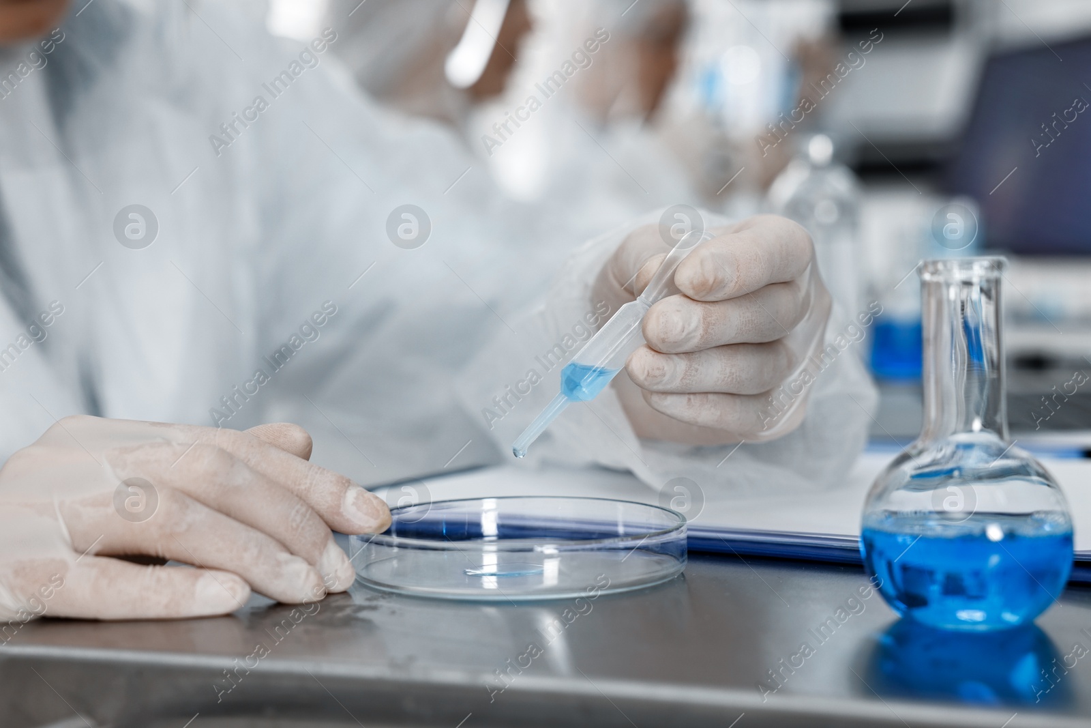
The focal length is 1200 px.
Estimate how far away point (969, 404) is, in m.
0.336
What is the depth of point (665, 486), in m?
0.508
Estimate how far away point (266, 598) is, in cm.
36.8
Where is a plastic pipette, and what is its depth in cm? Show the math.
Position in the image: (608, 346)
Edges: (518, 455), (701, 233)
Apparent size = √((701 - 518)² + (455 - 233)²) = 288 px
Actual size ≈ 10.0 cm
Distance from the camera = focal length × actual size / apparent size = 1200 × 10.0 / 288 = 41.7 cm
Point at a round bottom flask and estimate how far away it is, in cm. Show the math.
Position in the image: (965, 480)
Edges: (958, 261), (971, 628)
Apparent size = √((971 - 958)² + (628 - 261)²) = 367 px
Actual size ≈ 9.9 cm
Distance from the camera = focal length × actual size / apparent size = 1200 × 9.9 / 367 = 32.4 cm
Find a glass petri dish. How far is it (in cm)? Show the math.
Position in the image: (523, 548)
Edges: (349, 555), (683, 542)
Apparent size = √((683 - 349)² + (555 - 542)²) = 334 px
Actual size ≈ 10.5 cm
Distance from the camera = focal length × actual size / apparent size = 1200 × 10.5 / 334 = 37.7 cm
